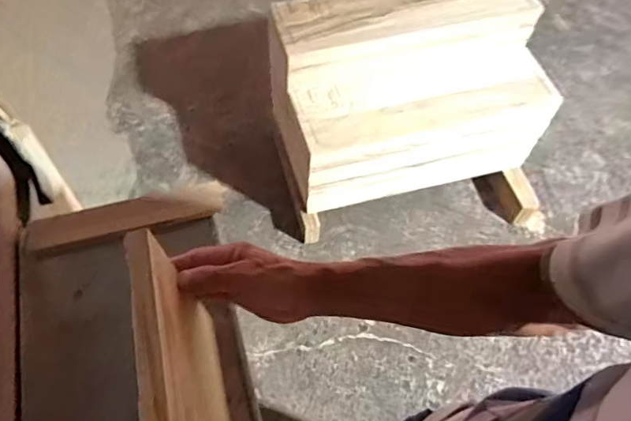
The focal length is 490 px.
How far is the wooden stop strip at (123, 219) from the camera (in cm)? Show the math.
Edges: (21, 242), (227, 196)
Actual size ~ 27.2 cm
Size in the image = sqrt((227 - 21)**2 + (242 - 196)**2) = 211 px
Distance = focal length * actual size / size in the image = 490 * 27.2 / 211 = 63.2 cm
